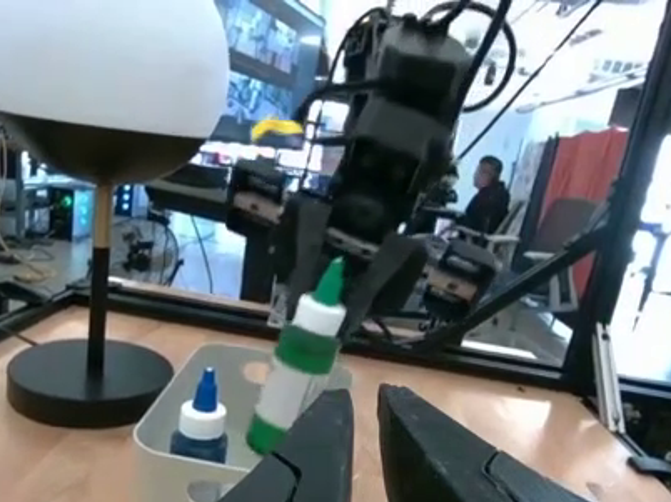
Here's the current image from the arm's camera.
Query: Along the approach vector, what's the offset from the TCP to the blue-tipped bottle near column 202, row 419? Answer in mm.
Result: Approximately 158 mm.
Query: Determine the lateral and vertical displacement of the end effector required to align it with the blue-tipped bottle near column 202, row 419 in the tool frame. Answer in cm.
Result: It's 6.8 cm left and 10.2 cm down in the gripper's frame.
